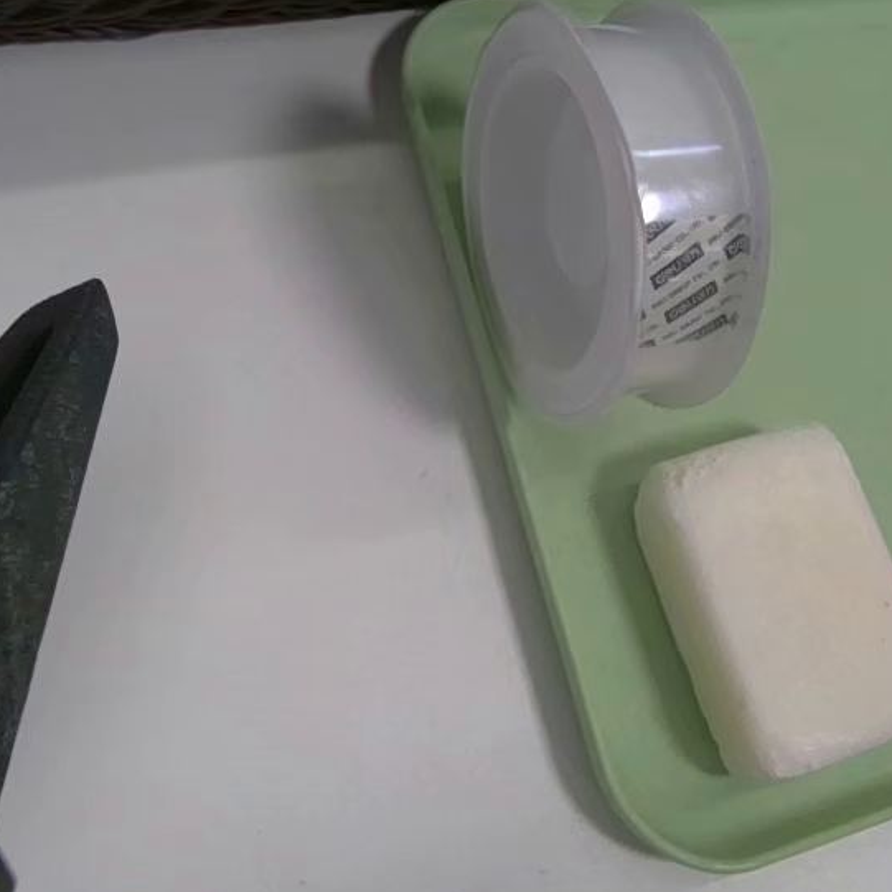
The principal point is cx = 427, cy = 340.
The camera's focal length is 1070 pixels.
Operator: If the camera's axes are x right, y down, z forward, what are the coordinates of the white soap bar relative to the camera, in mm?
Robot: (96, 77, 273)
